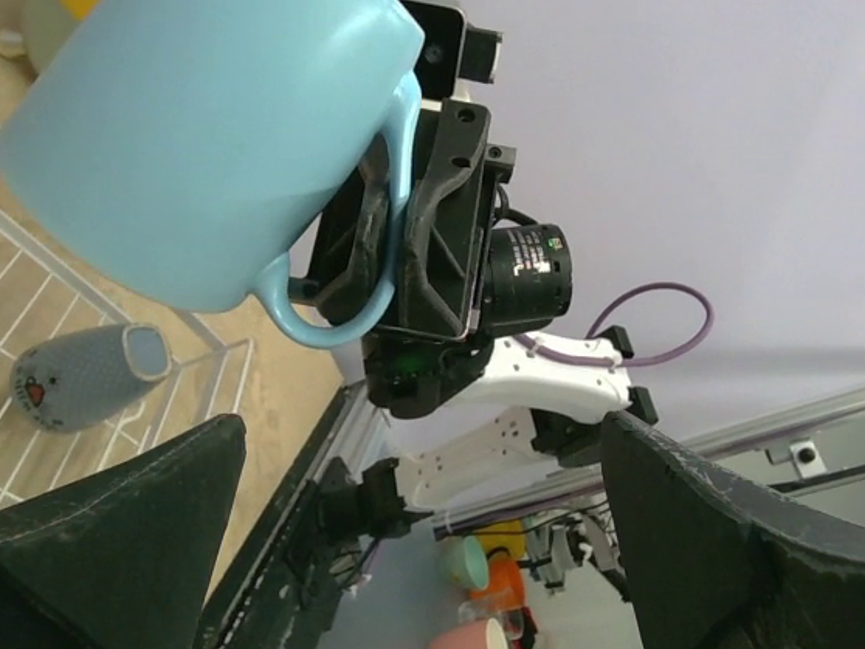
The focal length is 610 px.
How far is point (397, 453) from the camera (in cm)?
105.9
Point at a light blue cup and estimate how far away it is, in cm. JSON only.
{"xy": [200, 118], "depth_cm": 14.5}
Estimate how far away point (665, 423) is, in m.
0.98
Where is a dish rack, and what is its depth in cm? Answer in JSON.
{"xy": [17, 296], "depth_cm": 44.5}
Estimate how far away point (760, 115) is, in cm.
79.2
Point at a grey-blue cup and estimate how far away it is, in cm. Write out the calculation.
Pixel: (82, 377)
Edges: (74, 333), (108, 418)
Span in the image = sqrt((108 - 74)^2 + (418 - 333)^2) = 92 px
Real span ≈ 6.3 cm
Distance from the camera = focal length * real span / span in the image = 610 * 6.3 / 92 = 41.8 cm
